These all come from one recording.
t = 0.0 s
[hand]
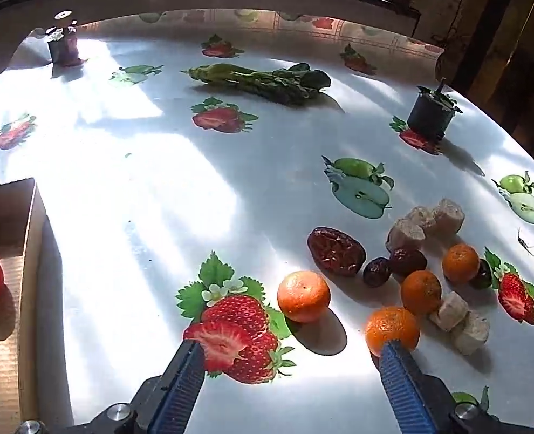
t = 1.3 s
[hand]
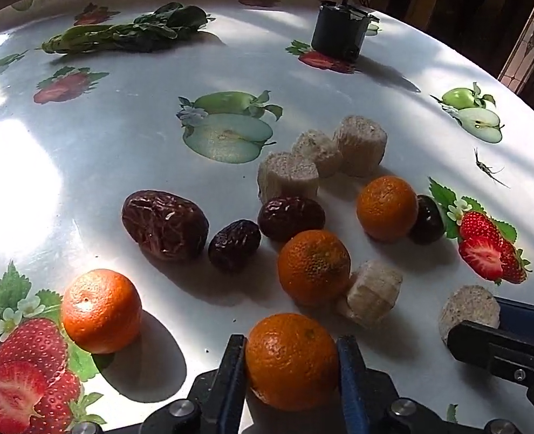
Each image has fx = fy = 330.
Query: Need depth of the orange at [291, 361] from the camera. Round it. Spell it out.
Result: ten centimetres
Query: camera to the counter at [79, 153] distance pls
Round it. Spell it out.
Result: nineteen centimetres
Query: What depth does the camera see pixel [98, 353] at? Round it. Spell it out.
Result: eleven centimetres
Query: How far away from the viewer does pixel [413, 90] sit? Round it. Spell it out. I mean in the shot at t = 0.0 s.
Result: fifty-eight centimetres
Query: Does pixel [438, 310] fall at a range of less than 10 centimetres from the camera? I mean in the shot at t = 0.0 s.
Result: no
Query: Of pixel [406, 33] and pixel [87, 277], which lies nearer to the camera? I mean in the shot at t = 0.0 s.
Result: pixel [87, 277]
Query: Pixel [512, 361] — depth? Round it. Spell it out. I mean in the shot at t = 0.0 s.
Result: twenty centimetres
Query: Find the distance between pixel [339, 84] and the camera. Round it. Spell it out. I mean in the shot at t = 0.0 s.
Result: fifty centimetres
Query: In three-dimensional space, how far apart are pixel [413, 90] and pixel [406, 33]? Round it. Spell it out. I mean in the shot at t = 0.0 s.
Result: ninety centimetres
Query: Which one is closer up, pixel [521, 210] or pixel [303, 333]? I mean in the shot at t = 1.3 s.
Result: pixel [303, 333]
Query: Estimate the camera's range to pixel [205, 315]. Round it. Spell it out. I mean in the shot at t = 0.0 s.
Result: twenty centimetres
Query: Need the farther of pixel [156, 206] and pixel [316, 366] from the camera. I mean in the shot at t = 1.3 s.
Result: pixel [156, 206]
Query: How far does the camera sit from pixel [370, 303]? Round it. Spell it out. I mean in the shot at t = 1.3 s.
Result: twelve centimetres
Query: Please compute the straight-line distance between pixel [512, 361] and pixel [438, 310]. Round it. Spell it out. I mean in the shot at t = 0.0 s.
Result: nine centimetres
